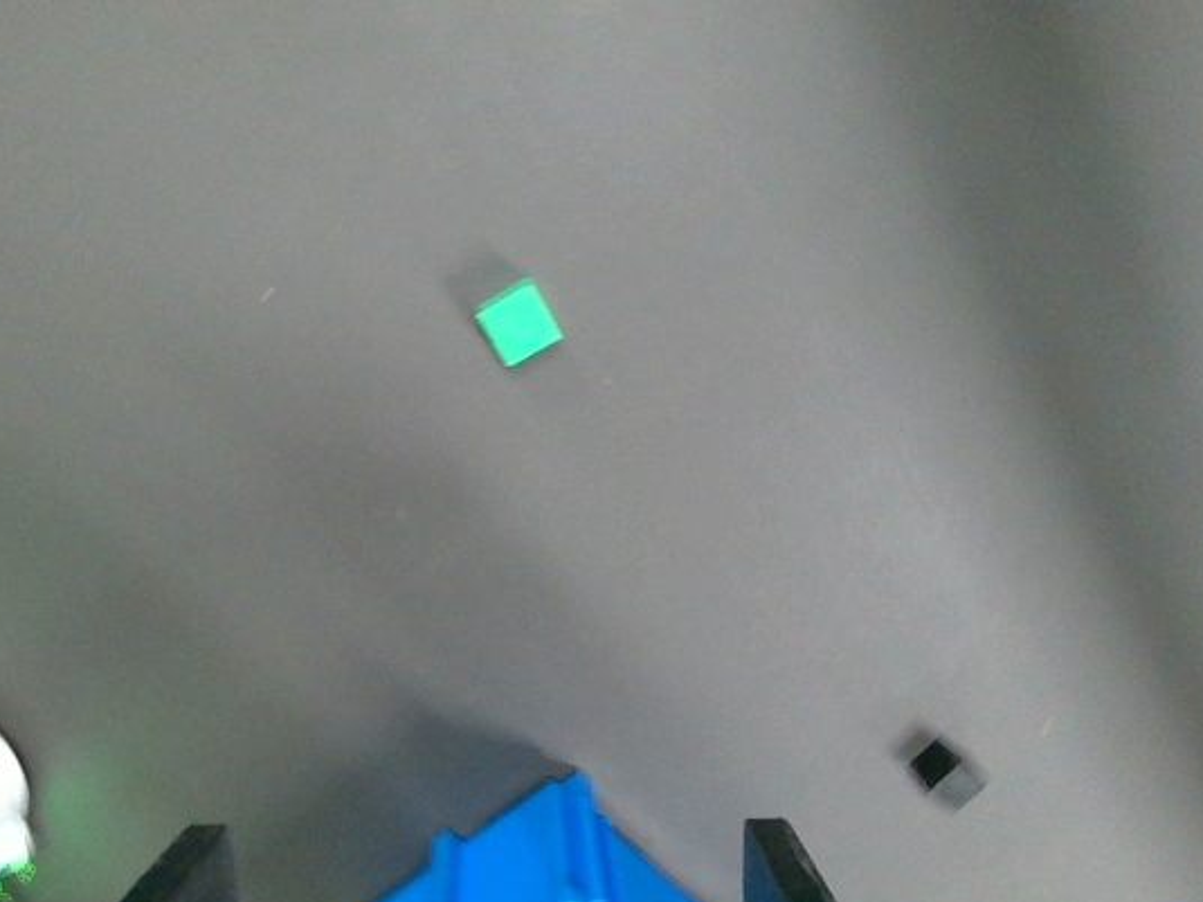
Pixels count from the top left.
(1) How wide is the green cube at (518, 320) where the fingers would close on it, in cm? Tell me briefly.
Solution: To fit around the green cube at (518, 320), the fingers should spread 4.0cm.
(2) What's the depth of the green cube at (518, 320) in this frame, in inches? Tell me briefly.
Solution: The distance from the camera to the green cube at (518, 320) is 19.7in.
